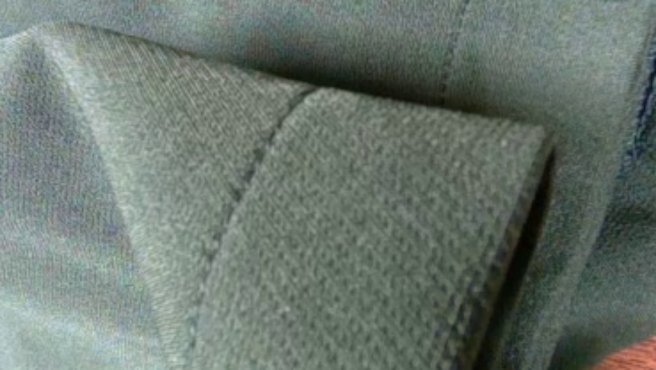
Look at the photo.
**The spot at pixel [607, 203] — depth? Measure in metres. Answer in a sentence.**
Relative to the camera, the spot at pixel [607, 203] sits at a depth of 0.074 m.

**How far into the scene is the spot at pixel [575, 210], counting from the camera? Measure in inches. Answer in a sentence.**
The spot at pixel [575, 210] lies at roughly 2.9 in from the camera.

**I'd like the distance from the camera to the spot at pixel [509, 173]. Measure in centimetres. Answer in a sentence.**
From the viewpoint of this photo, the spot at pixel [509, 173] is 6.7 cm away.

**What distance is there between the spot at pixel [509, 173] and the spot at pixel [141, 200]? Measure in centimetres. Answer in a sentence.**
The straight-line distance between the spot at pixel [509, 173] and the spot at pixel [141, 200] is 5.1 cm.

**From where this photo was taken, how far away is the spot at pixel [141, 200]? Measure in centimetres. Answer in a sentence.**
The range from the camera to the spot at pixel [141, 200] is 8.4 cm.

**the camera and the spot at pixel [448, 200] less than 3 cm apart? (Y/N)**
N

